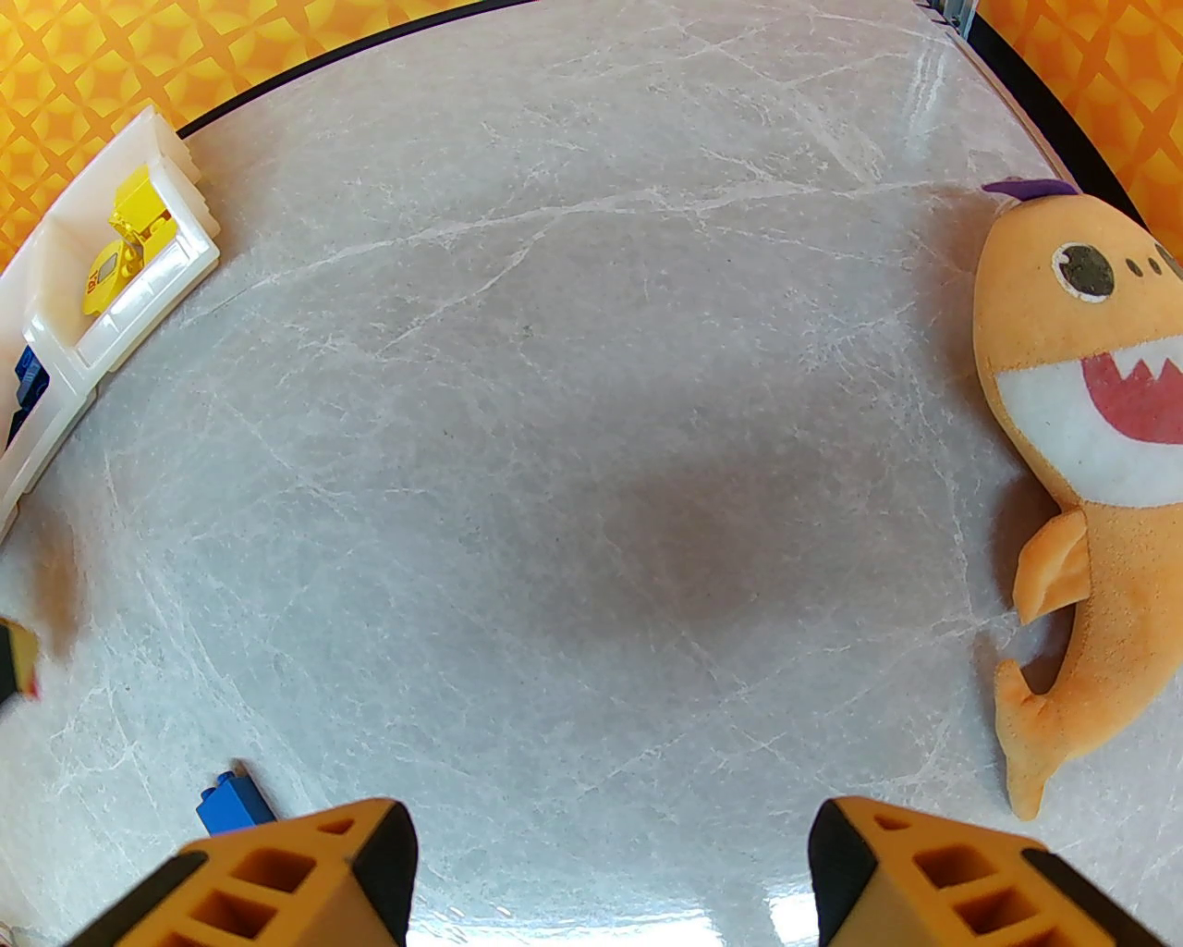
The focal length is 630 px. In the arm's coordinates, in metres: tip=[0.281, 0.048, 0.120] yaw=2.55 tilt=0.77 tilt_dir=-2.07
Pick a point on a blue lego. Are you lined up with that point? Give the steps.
Blue lego: pixel (230, 806)
Going straight down, the gripper lands at: (638, 746)
Gap right in the image ≈ -0.170 m
Gap up in the image ≈ -0.041 m
Image right, in the arm's axes = (cos(yaw), sin(yaw)) = (cos(2.55), sin(2.55)) = (-0.830, 0.558)
Image up, in the arm's axes = (-sin(yaw), cos(yaw)) = (-0.558, -0.830)
Move = gap right * image right + gap up * image up = -0.170 * (-0.830, 0.558) + (-0.041) * (-0.558, -0.830) = (0.164, -0.061) m
New position = tip + move = (0.281, 0.048) + (0.164, -0.061) = (0.445, -0.013) m
Length of the move = sqrt(0.164^2 + (-0.061)^2) = 0.175 m
Lined up (within 0.02 m)? 0.175 >= 0.02, so no
